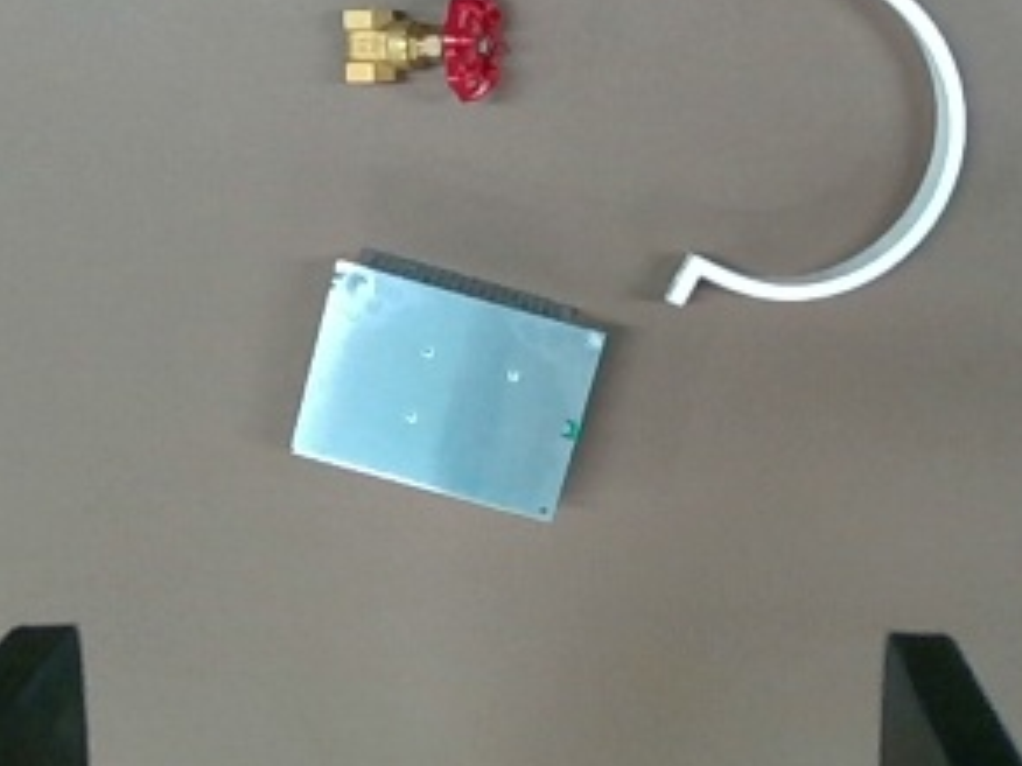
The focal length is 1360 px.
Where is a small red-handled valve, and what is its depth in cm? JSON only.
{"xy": [390, 47], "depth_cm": 62.7}
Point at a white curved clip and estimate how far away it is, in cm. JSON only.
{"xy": [950, 141], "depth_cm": 63.0}
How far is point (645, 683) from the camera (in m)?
0.699
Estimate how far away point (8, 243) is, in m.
0.670
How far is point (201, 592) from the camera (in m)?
0.698
